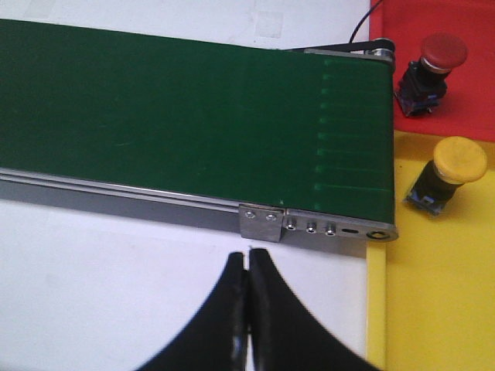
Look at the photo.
* **gripper opening for the red button at [444, 50]:** 3.7 cm.
* **the glossy green conveyor belt distance to camera:** 30.2 cm.
